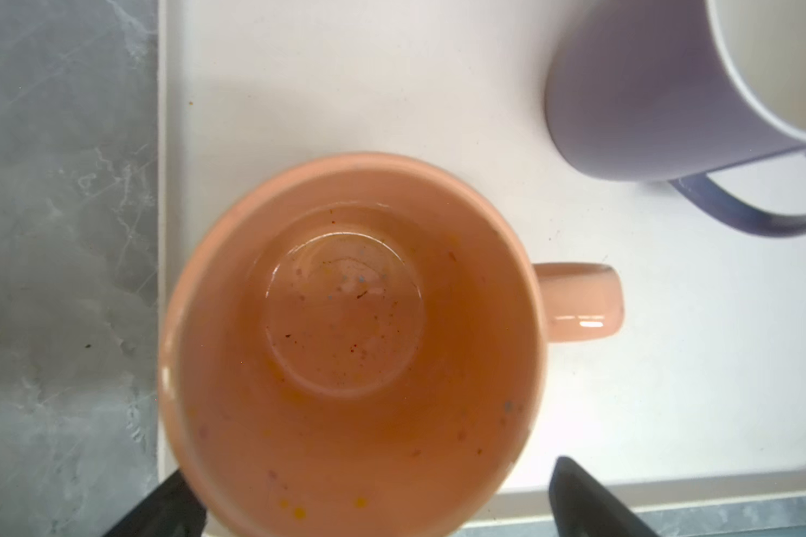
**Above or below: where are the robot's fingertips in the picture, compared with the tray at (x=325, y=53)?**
Below

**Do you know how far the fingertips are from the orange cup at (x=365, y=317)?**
Roughly 0.076 meters

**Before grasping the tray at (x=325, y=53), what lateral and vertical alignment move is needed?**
Left 0.023 meters; up 0.097 meters

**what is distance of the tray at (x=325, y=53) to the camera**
Roughly 0.172 meters

